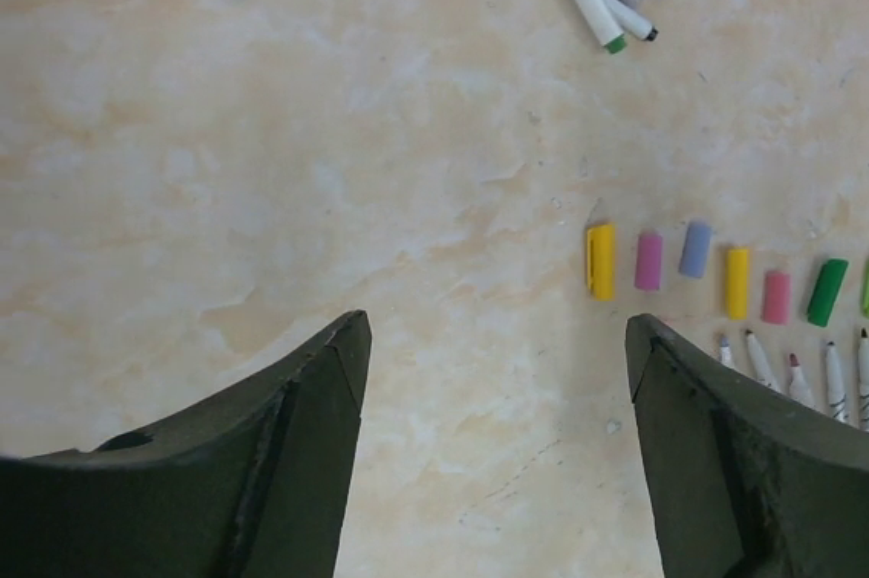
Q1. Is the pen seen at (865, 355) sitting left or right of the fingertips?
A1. right

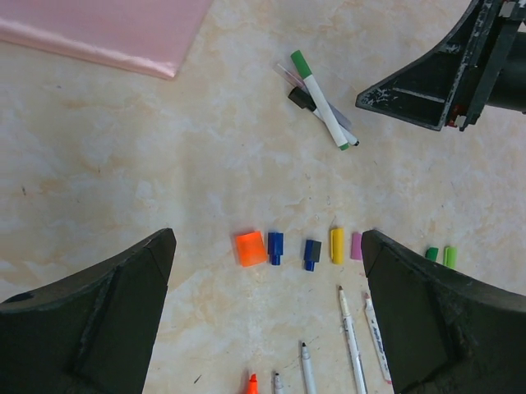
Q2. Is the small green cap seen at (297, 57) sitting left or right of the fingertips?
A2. right

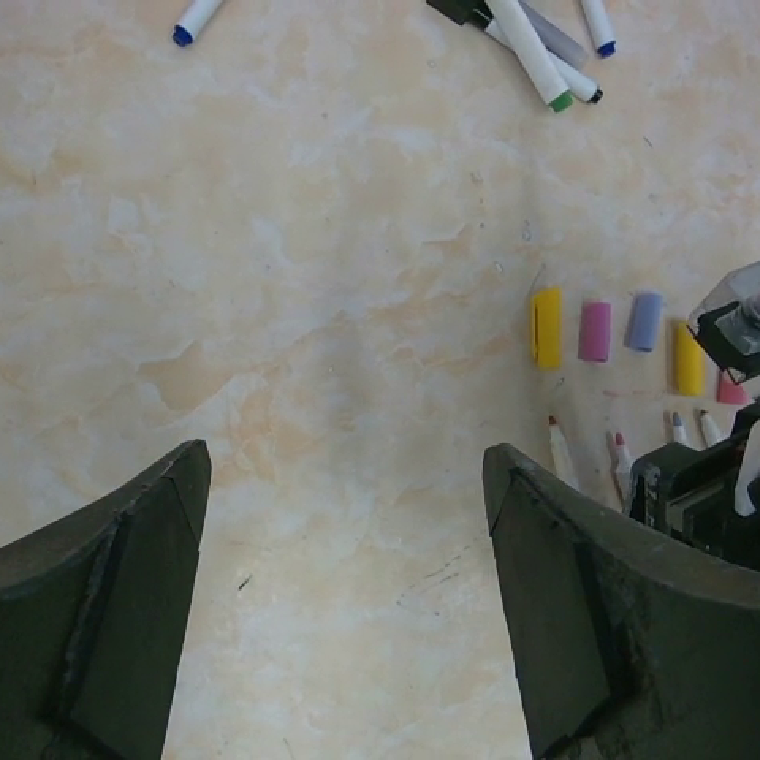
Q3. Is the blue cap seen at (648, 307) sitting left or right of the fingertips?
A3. right

